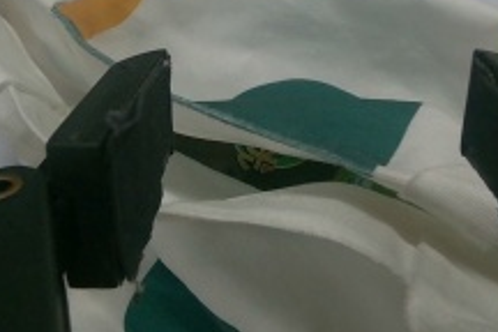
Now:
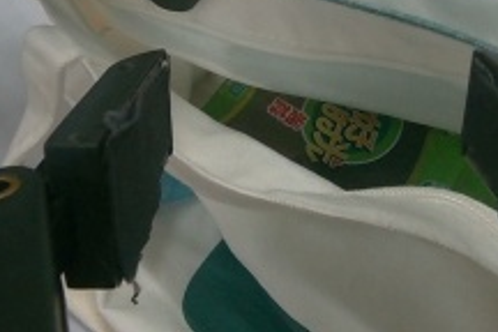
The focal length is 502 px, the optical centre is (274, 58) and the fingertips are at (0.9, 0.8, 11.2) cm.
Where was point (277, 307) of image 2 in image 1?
[213, 316]
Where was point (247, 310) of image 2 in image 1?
[187, 320]
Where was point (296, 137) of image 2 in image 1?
[228, 147]
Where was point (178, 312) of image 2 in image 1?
[119, 328]
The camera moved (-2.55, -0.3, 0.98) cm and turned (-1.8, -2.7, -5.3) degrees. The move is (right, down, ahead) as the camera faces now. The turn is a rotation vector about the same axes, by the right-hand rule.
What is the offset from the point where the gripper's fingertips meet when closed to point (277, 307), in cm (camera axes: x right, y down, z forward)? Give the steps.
Match in image 1: (213, 316)
Lens distortion: small
Without the rotation = (213, 316) rotated by (1.8, 2.7, 5.3) degrees = (215, 290)
Shift in x = 215 - 277 = -62 px
Pixels from centre = 215 - 274 = -59 px
Depth = (focal length * move right - pixels from centre * move ahead) / shift = (502 * (-2.55) - (-59) * 0.98) / (-62) = (-1280.1 - (-57.82)) / (-62) = -1222.28 / (-62) = 19.7 cm
Right of the camera = (x - centre x) * depth / focal length = (277 - 274) * 19.7 / 502 = 0.1 cm
Down from the camera = (y - centre y) * depth / focal length = (307 - 58) * 19.7 / 502 = 9.8 cm
Offset = (right, down, depth) - fingertips = (0.1, 9.8, 19.7) - (0.9, 0.8, 11.2) = (-0.8, 9.0, 8.5) cm
Would the fingertips close on that exact spot? no
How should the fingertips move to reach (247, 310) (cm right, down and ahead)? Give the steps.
Match in image 1: (187, 320)
Lens distortion: small
Without the rotation = (187, 320) rotated by (1.8, 2.7, 5.3) degrees = (190, 290)
Shift in x = 190 - 247 = -57 px
Pixels from centre = 190 - 274 = -84 px
Depth = (focal length * move right - pixels from centre * move ahead) / shift = (502 * (-2.55) - (-84) * 0.98) / (-57) = (-1280.1 - (-82.32)) / (-57) = -1197.78 / (-57) = 21.0 cm
Right of the camera = (x - centre x) * depth / focal length = (247 - 274) * 21.0 / 502 = -1.1 cm
Down from the camera = (y - centre y) * depth / focal length = (310 - 58) * 21.0 / 502 = 10.5 cm
Offset = (right, down, depth) - fingertips = (-1.1, 10.5, 21.0) - (0.9, 0.8, 11.2) = (-2.0, 9.7, 9.8) cm
Would the fingertips close on that exact spot? no
